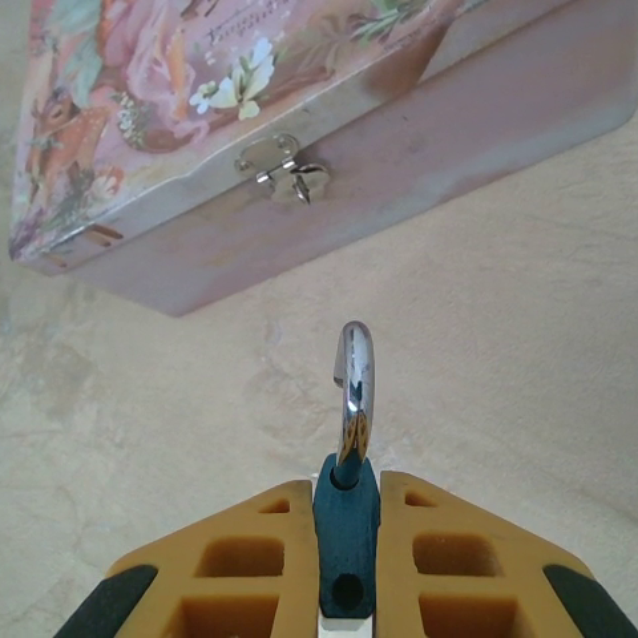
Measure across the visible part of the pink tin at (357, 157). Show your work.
Physical size ≈ 22.4 cm
Endpoints: (17, 157), (545, 157)
Size in pixels = 545 − 17 = 528 px
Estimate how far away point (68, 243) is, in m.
0.20
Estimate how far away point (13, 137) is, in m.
0.42
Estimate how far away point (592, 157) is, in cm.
19.8
